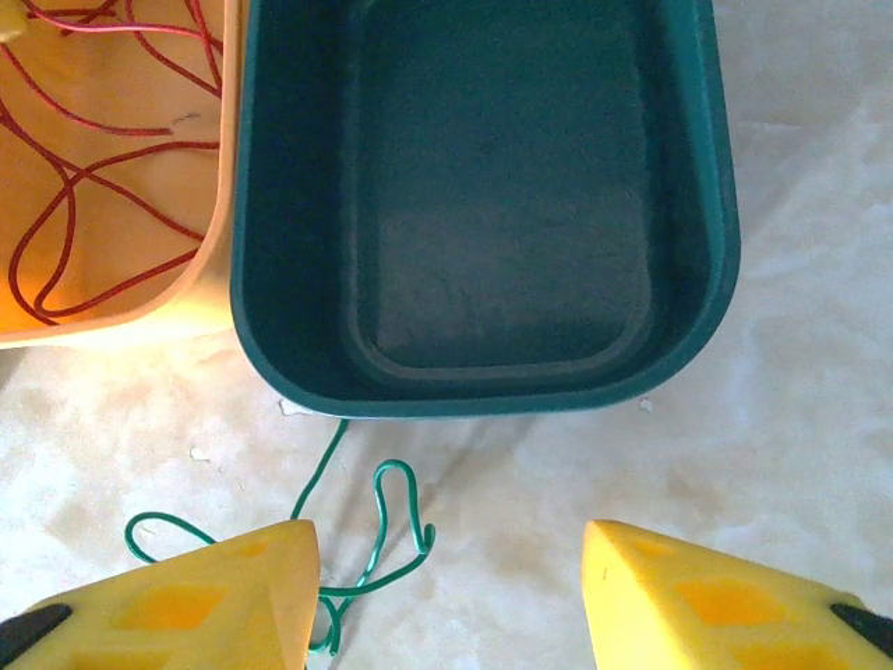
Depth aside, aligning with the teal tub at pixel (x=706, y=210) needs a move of 7.8 centimeters right and 3.6 centimeters up.
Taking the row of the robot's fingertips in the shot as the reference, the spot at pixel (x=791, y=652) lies below it.
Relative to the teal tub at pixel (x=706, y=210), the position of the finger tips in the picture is lower.
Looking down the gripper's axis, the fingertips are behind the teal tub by 9.7 centimeters.
